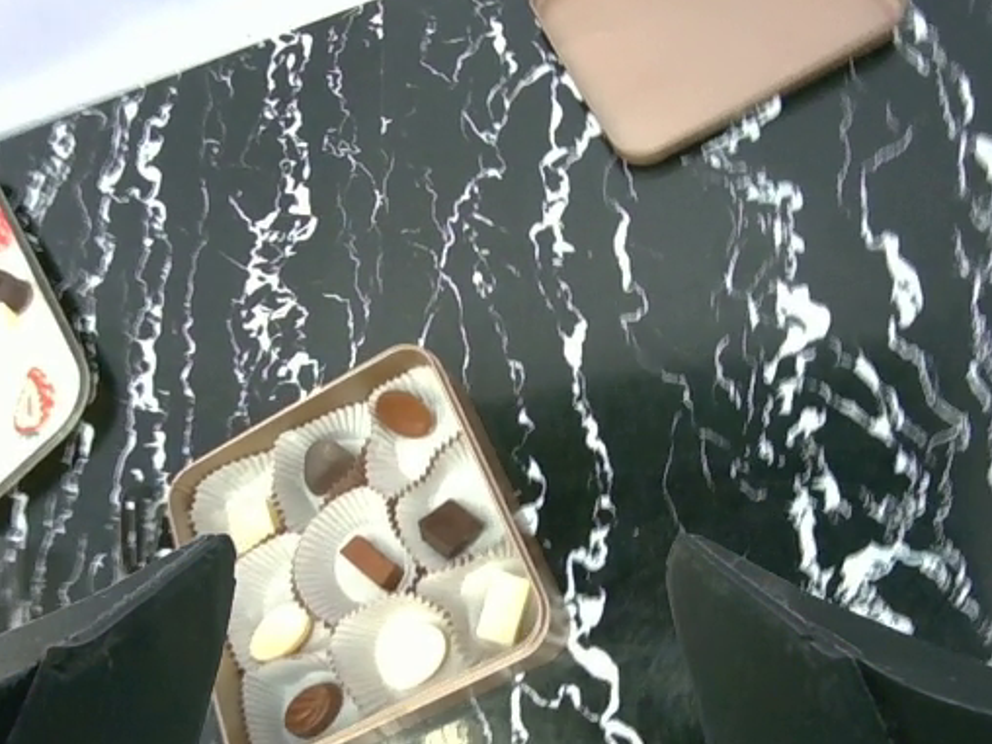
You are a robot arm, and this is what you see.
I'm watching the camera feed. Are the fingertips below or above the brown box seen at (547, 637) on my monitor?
above
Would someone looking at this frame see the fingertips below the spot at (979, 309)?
yes
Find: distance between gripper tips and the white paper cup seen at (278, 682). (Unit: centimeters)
32.4 cm
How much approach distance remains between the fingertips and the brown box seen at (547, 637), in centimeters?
9.2 cm
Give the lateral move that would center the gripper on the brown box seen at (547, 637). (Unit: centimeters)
4.6 cm right
